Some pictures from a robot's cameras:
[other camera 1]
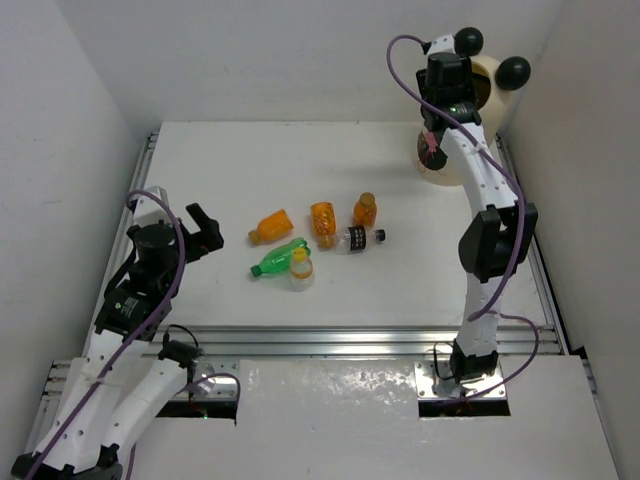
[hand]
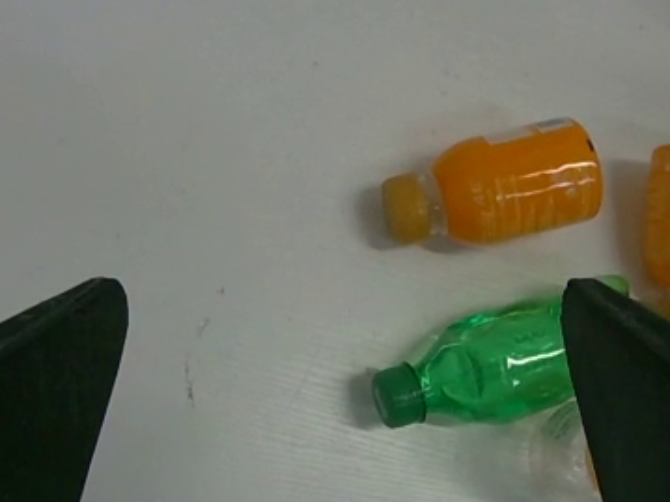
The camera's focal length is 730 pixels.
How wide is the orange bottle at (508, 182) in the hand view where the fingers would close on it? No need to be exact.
2 in
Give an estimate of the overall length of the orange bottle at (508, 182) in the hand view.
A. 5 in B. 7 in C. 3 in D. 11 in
A
